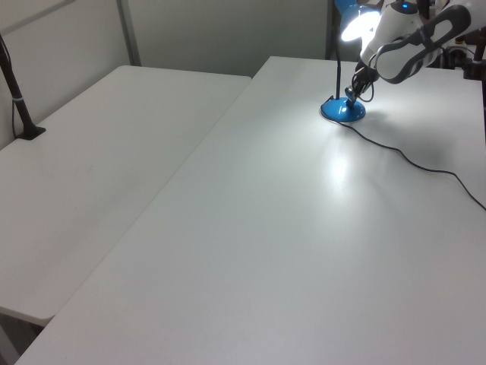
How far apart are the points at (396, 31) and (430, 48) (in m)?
0.153
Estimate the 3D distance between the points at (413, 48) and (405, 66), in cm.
4.8
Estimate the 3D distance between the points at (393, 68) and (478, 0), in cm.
22.8
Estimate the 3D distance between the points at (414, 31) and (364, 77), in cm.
19.7
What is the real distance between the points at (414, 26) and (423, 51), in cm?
12.7
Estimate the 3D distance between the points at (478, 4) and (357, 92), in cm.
46.0
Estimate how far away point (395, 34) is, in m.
1.187
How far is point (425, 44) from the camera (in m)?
1.058
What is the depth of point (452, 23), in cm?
100.2
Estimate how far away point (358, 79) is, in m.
1.340
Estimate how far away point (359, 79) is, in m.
1.339
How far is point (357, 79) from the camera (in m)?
1.345
